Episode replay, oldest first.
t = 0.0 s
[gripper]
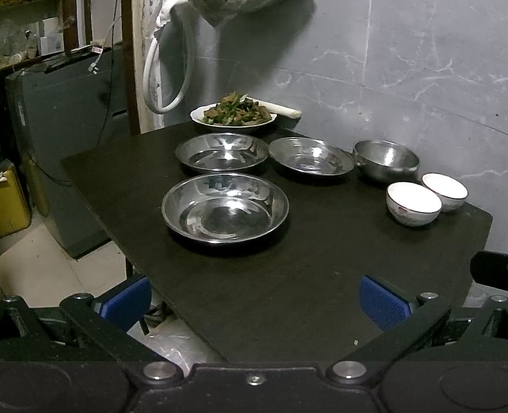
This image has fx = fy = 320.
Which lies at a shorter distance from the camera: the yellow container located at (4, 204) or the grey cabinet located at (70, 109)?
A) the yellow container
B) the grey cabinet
B
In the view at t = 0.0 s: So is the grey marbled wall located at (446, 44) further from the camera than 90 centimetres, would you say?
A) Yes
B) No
B
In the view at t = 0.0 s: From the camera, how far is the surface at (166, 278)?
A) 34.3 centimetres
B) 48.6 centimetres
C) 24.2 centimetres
A
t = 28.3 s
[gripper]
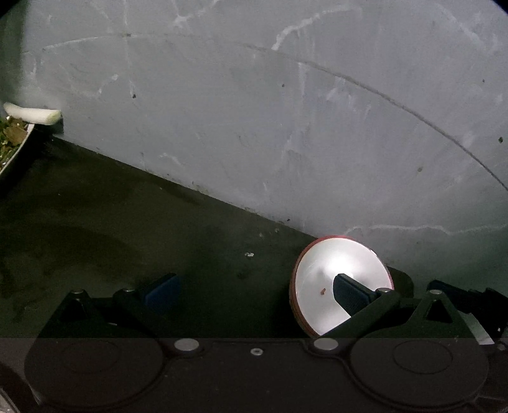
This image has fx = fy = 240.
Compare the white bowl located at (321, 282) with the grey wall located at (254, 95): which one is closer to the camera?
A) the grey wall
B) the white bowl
A
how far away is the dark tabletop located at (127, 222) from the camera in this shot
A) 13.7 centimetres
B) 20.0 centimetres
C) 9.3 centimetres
B
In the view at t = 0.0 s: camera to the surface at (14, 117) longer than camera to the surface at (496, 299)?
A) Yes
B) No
A
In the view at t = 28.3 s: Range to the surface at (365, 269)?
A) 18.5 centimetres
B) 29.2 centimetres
A
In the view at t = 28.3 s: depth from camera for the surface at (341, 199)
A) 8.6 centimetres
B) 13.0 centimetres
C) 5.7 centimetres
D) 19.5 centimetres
D
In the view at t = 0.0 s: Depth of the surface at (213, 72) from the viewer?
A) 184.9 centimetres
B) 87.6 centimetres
B
